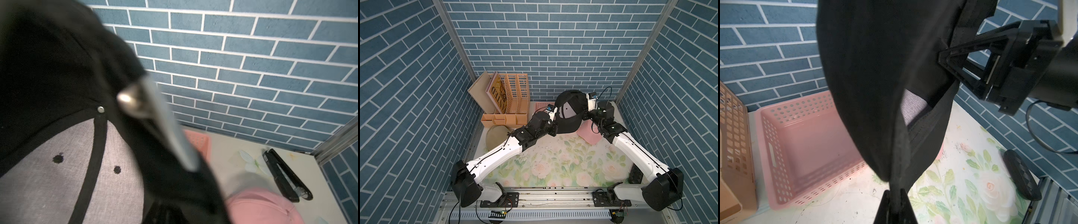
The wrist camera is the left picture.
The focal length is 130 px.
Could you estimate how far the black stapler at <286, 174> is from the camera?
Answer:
Somewhere near 39.7 cm.
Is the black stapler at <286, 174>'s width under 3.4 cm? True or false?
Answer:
False
